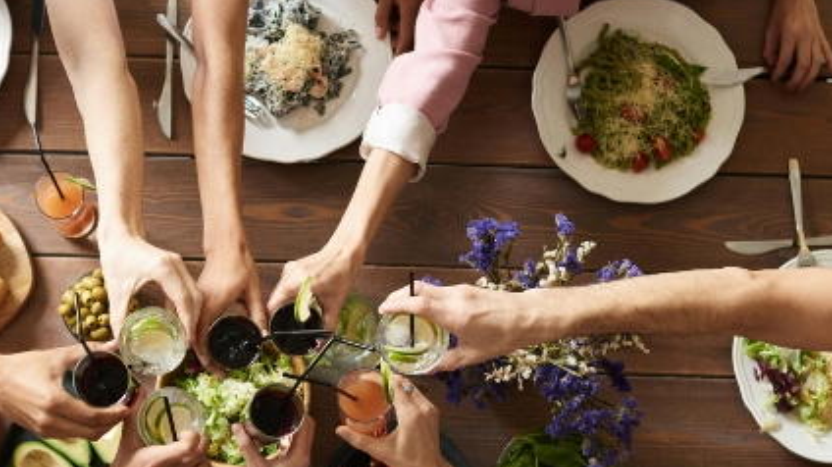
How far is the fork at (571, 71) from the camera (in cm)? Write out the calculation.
Opposite edges: (562, 18), (574, 126)
Physical span ≈ 24.2 cm
Apparent span = √((574 − 562)² + (126 − 18)²) = 109 px
Focal length ≈ 1060 px
Distance from the camera = focal length × physical span ÷ apparent span = 1060 × 24.2 ÷ 109 = 235.3 cm
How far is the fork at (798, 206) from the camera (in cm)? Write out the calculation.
Opposite edges: (789, 159), (808, 268)
Physical span ≈ 24.0 cm
Apparent span = √((808 − 789)² + (268 − 159)²) = 111 px
Distance from the camera = focal length × physical span ÷ apparent span = 1060 × 24.0 ÷ 111 = 229.2 cm
